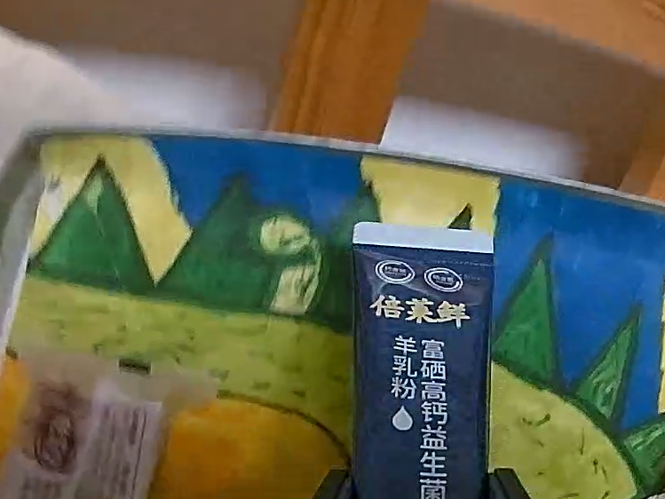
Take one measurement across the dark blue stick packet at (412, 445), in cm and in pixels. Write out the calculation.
Real span ~ 3.1 cm
Edge pixels: (354, 443), (486, 448)
Span in pixels = sqrt((486 - 354)**2 + (448 - 443)**2) = 132 px
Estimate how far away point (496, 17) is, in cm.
25.6
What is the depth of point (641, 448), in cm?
23.7
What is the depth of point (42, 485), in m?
0.133
